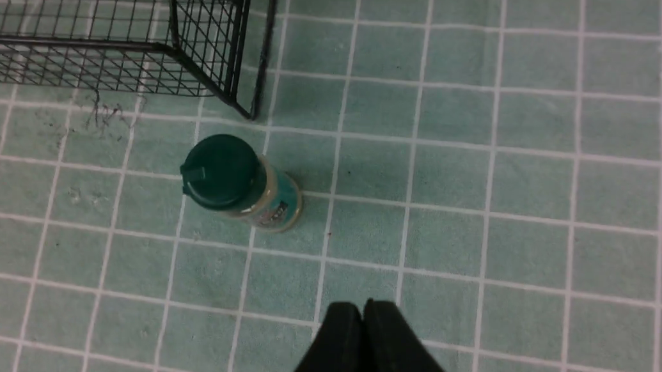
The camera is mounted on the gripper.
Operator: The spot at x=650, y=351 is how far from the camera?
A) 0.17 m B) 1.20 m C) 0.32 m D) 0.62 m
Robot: C
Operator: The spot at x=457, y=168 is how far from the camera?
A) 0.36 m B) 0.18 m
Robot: A
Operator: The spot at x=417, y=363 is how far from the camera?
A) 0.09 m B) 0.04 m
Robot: A
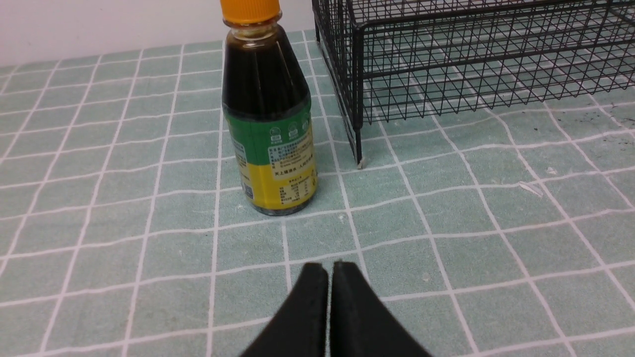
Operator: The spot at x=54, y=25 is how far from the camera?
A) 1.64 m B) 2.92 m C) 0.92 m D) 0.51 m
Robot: D
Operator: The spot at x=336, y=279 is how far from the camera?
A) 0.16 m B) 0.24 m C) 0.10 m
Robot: C
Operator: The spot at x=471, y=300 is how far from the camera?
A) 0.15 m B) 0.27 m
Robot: B
